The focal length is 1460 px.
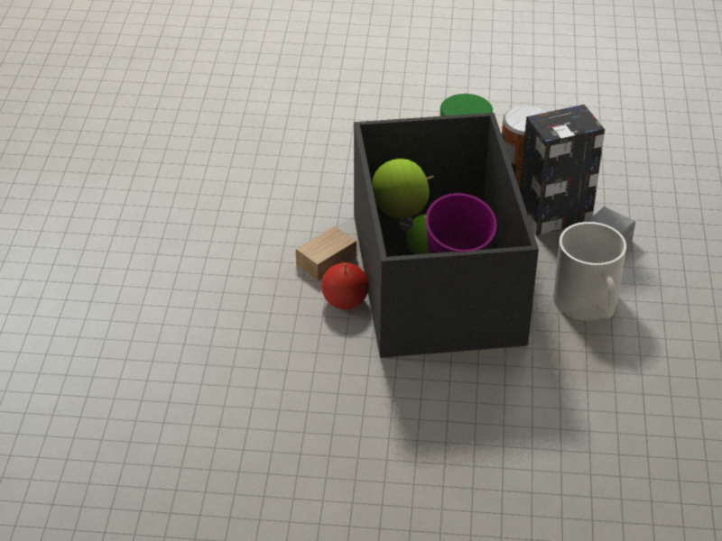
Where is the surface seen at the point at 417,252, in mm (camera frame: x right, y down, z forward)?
(79, -25, 2051)

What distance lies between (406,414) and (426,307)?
14.0cm

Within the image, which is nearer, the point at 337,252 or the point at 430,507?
the point at 430,507

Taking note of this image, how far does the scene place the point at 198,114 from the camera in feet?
7.70

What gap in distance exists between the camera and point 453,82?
95.27 inches

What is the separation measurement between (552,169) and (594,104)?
0.37 meters

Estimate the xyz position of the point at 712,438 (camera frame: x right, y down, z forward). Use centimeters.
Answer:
(44.0, 21.1, 182.7)

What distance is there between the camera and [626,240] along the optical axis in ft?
6.88

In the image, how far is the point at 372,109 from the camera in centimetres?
236.1

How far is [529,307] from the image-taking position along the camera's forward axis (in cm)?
190.3

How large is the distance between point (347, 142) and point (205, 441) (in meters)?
0.65

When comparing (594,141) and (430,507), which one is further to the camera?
(594,141)

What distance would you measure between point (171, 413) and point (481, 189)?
59.0 centimetres

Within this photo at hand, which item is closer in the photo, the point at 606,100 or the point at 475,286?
the point at 475,286

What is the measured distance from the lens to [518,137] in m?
2.14

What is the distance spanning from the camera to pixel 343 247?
6.740 feet

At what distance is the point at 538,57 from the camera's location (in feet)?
8.13
